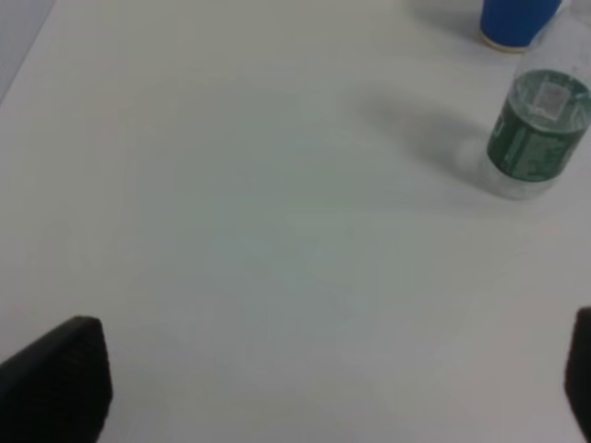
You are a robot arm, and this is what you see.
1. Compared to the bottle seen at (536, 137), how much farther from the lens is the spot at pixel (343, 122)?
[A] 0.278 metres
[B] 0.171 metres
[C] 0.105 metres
[C] 0.105 metres
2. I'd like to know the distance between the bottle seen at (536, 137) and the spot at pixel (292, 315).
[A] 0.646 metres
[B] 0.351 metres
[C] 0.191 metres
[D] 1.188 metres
[C] 0.191 metres
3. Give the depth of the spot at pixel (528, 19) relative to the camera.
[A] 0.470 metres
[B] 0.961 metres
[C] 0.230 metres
[A] 0.470 metres
